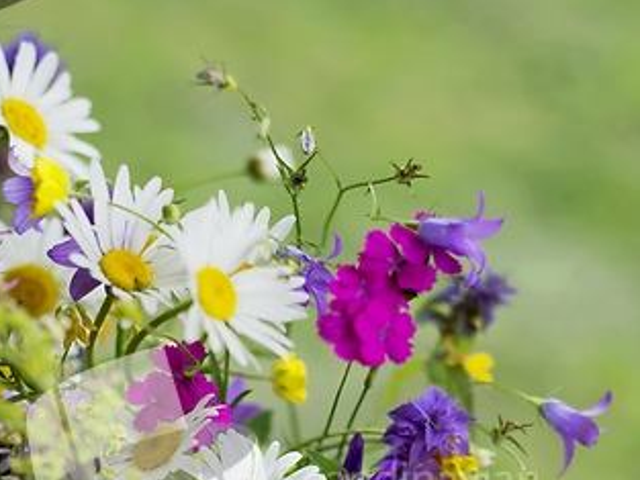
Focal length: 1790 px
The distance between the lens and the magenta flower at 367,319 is 0.569 m.
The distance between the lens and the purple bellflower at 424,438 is 0.574 m.
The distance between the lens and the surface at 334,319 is 0.573 m.
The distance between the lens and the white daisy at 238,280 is 0.526 m.
